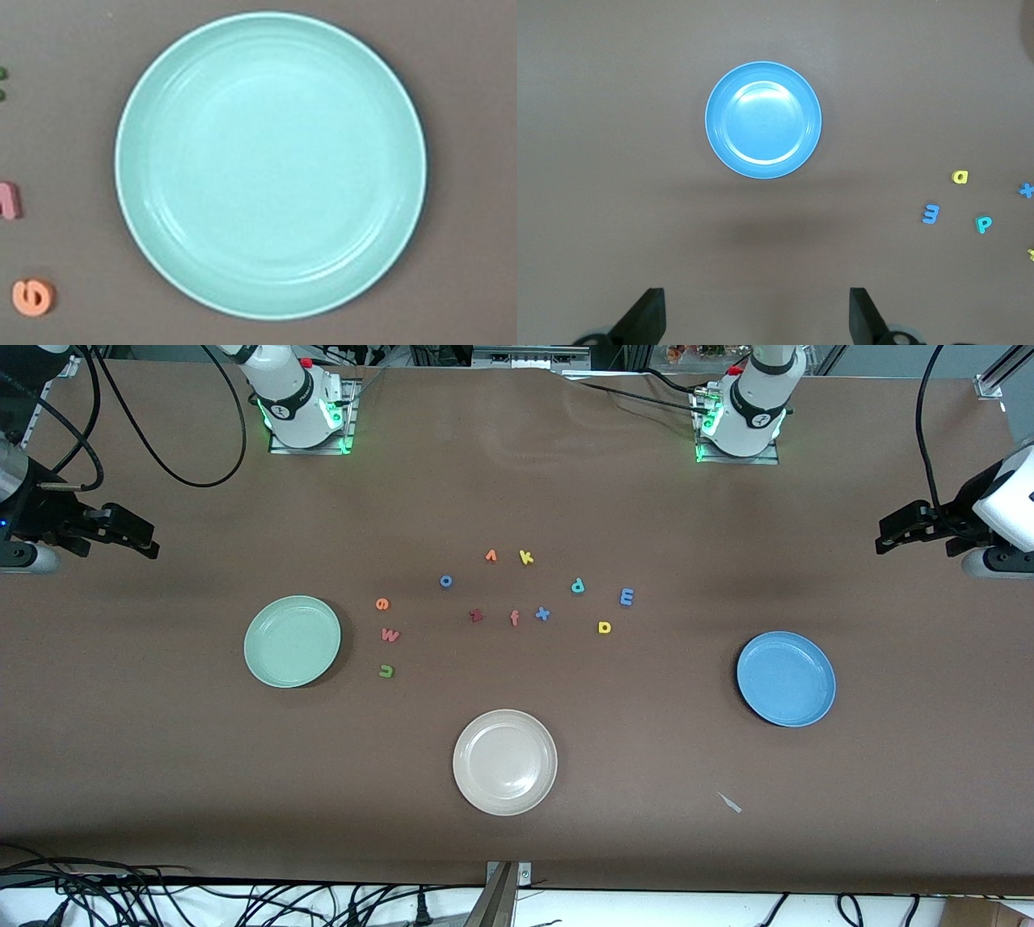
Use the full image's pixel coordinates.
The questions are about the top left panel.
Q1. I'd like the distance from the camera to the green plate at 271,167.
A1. 0.556 m

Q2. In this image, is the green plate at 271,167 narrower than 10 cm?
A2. no

